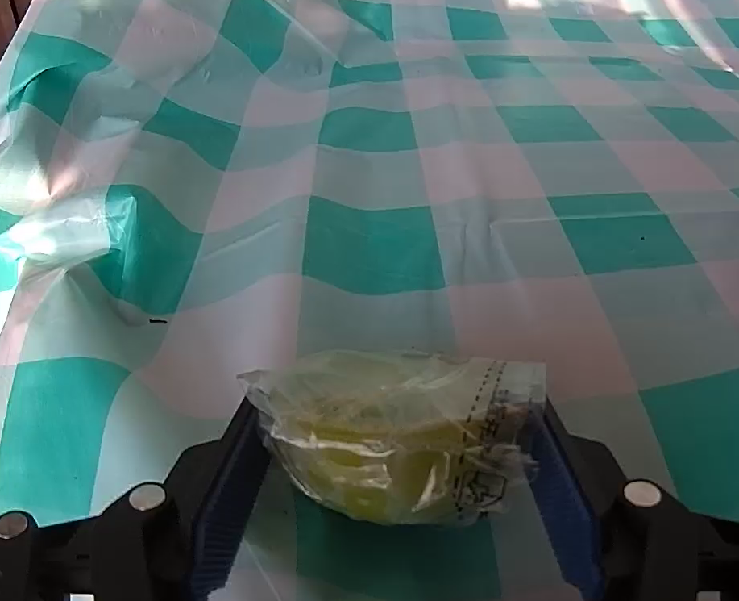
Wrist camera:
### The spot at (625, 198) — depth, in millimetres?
217 millimetres.

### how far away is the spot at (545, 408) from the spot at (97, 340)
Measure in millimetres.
133 millimetres.

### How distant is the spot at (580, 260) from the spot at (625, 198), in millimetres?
59 millimetres.

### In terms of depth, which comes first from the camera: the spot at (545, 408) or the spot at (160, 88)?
The spot at (545, 408).

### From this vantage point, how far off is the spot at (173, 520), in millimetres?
77 millimetres.

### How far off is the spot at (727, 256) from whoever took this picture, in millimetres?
180 millimetres.

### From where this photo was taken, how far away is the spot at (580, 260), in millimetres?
189 millimetres.

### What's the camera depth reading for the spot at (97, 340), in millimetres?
143 millimetres.

